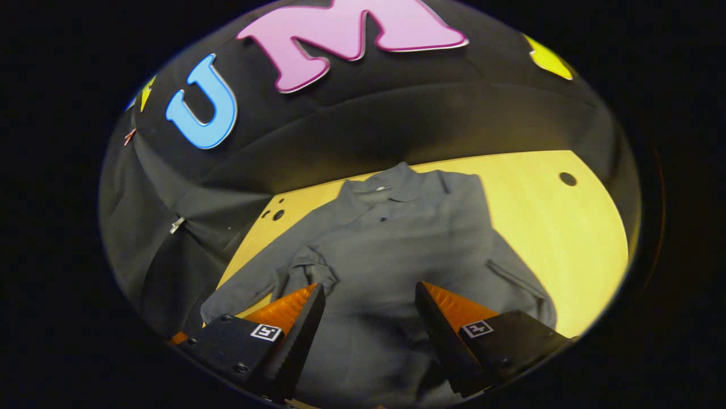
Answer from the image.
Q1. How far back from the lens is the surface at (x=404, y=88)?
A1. I'd estimate 257 mm.

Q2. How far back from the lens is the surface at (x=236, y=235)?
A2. I'd estimate 703 mm.

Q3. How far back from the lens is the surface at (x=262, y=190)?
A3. I'd estimate 638 mm.

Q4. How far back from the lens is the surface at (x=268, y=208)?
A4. I'd estimate 658 mm.

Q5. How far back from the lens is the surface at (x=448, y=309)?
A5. I'd estimate 91 mm.

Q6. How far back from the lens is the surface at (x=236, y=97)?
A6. I'd estimate 252 mm.

